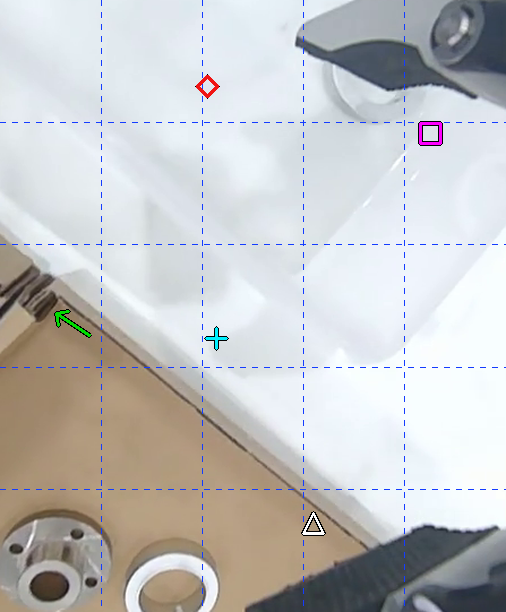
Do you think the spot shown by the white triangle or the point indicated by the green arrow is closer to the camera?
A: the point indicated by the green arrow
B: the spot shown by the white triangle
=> A
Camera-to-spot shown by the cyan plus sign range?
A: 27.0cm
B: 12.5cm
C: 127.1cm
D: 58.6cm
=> A
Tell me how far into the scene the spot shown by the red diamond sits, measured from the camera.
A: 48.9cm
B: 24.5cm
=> B
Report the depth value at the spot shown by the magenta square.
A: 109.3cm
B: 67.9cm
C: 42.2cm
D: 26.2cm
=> D
